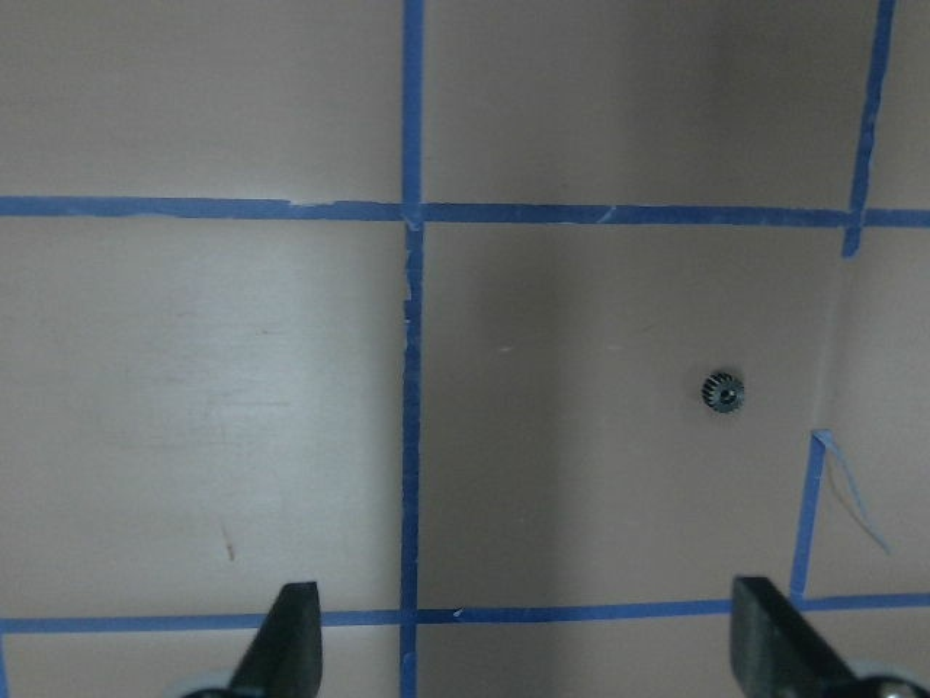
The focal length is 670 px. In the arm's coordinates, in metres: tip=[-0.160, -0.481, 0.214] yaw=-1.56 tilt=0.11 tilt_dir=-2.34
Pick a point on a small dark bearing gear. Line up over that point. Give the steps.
Small dark bearing gear: at (724, 393)
Where the gripper would land: (463, 380)
Error right in the image ~ 0.150 m
Error up in the image ~ -0.012 m
Image right, in the arm's axes = (cos(yaw), sin(yaw)) = (cos(-1.56), sin(-1.56)) = (0.011, -1.000)
Image up, in the arm's axes = (-sin(yaw), cos(yaw)) = (1.000, 0.011)
Move = error right * image right + error up * image up = 0.150 * (0.011, -1.000) + (-0.012) * (1.000, 0.011) = (-0.010, -0.150) m
Target = tip + move = (-0.160, -0.481) + (-0.010, -0.150) = (-0.170, -0.631) m
Length of the move = sqrt((-0.010)**2 + (-0.150)**2) = 0.150 m
Lined up before moving (within 0.02 m)? 0.150 >= 0.02, so no
